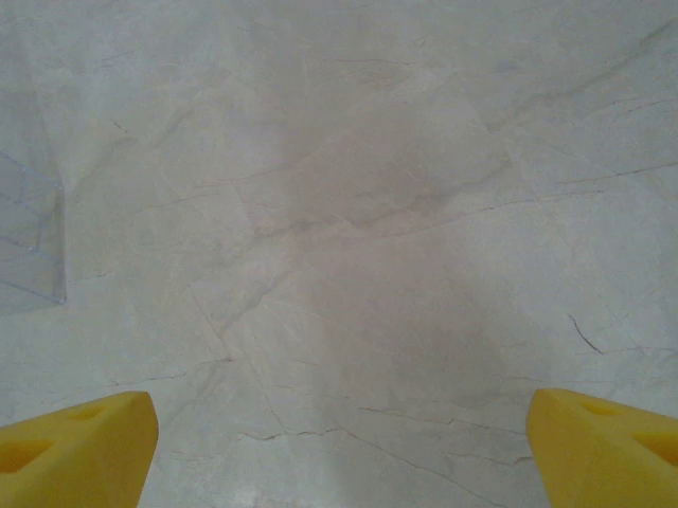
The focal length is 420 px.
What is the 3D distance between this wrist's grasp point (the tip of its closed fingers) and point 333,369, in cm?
14.9

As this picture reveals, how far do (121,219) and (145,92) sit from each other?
0.097m

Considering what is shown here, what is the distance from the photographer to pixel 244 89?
27.9 cm

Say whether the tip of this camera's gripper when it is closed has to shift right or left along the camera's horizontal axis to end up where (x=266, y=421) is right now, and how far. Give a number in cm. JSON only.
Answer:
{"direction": "left", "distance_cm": 4.2}

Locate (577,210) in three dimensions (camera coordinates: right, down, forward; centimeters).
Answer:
(12.0, -2.2, 20.3)

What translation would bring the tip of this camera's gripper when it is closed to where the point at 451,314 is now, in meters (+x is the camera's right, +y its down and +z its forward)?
(0.061, -0.004, 0.127)

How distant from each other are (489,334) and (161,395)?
0.214 meters

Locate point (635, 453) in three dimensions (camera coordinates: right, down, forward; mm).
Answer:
(46, 30, 62)

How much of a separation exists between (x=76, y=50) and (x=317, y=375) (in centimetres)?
32.8

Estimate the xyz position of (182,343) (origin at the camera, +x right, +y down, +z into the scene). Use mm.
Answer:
(-101, 59, 276)

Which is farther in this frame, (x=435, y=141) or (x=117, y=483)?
(x=435, y=141)

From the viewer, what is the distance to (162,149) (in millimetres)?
298

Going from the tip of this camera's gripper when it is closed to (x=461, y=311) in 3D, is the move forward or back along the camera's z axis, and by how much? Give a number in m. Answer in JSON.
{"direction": "forward", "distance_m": 0.125}

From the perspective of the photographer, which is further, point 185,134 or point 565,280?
point 185,134

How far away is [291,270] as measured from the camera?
254mm

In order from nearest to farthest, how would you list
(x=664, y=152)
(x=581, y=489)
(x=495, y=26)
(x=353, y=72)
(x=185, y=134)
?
(x=581, y=489)
(x=664, y=152)
(x=495, y=26)
(x=353, y=72)
(x=185, y=134)

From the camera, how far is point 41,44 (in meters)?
0.356

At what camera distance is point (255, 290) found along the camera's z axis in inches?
10.28

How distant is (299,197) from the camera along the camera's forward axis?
0.257 metres

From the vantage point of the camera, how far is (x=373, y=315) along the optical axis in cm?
23.4

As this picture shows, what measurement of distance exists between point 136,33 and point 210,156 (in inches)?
5.10

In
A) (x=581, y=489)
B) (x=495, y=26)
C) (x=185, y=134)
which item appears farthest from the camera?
(x=185, y=134)

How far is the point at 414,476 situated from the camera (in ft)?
0.716

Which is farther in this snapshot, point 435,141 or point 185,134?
point 185,134

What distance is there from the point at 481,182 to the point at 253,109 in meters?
0.153

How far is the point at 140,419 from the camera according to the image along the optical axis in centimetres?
8.8

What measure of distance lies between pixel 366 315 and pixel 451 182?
87mm
